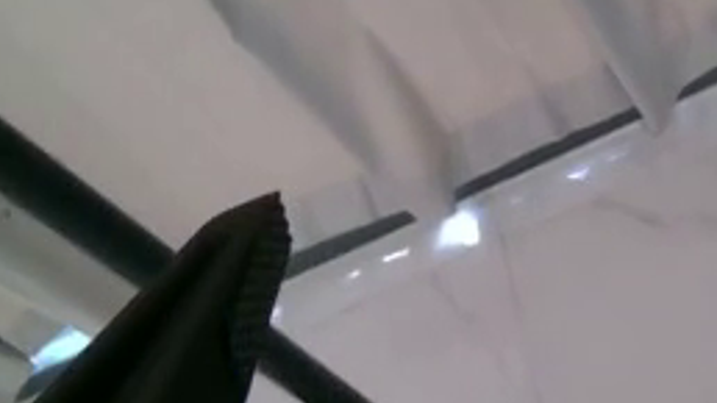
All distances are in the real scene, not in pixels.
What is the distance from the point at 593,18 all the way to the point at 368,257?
562 millimetres

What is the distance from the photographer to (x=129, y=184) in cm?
146.3

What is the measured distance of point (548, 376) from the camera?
48.75 inches

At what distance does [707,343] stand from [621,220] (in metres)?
0.257

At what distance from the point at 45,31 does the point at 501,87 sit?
0.616 meters

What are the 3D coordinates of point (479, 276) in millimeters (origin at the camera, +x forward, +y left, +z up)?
(1410, -192, -118)

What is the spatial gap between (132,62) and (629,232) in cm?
72.7

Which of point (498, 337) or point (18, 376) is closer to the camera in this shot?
point (498, 337)

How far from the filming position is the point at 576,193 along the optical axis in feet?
4.584

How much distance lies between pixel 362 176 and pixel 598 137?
38.2cm

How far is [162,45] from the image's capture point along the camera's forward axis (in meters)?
1.276

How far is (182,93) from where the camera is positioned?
1.339m

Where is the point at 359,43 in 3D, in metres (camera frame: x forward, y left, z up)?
(1.310, -0.009, 0.221)

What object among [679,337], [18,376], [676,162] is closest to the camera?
[679,337]

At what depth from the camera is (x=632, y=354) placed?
1.181 meters

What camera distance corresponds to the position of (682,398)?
3.624ft

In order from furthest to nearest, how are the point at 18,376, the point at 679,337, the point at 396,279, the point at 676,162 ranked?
1. the point at 18,376
2. the point at 396,279
3. the point at 676,162
4. the point at 679,337

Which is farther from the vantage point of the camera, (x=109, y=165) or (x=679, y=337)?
(x=109, y=165)

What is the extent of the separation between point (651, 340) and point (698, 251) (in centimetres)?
14.9

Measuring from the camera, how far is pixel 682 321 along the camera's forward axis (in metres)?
1.167

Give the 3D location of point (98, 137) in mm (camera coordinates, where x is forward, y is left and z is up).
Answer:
(1389, 353, 88)

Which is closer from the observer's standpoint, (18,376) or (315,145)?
(315,145)

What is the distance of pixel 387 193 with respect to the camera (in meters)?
1.468
